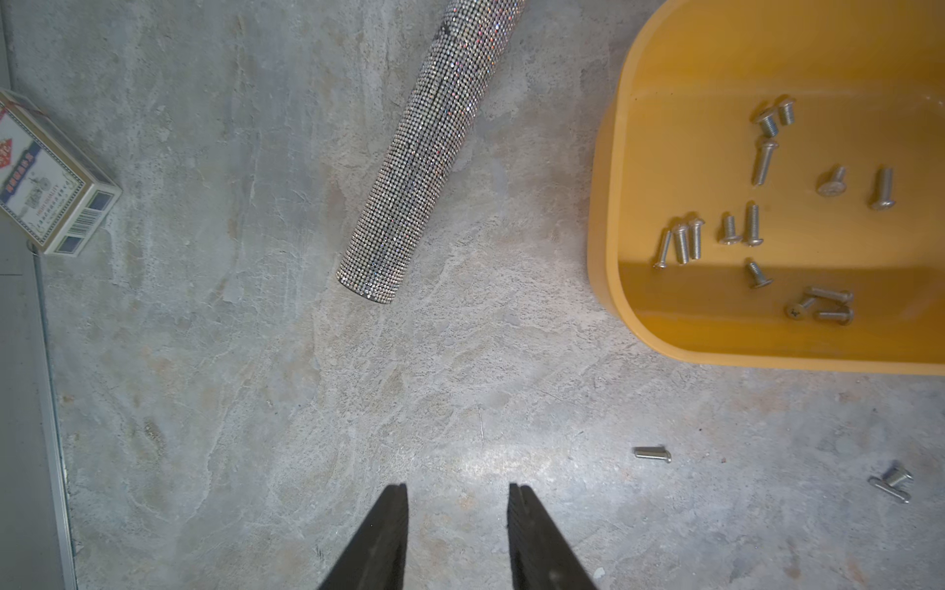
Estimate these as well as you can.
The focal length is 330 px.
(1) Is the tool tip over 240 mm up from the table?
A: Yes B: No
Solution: B
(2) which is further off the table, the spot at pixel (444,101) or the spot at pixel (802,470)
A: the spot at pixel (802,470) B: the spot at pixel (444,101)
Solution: B
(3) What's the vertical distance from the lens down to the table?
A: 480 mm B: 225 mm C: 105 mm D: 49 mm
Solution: B
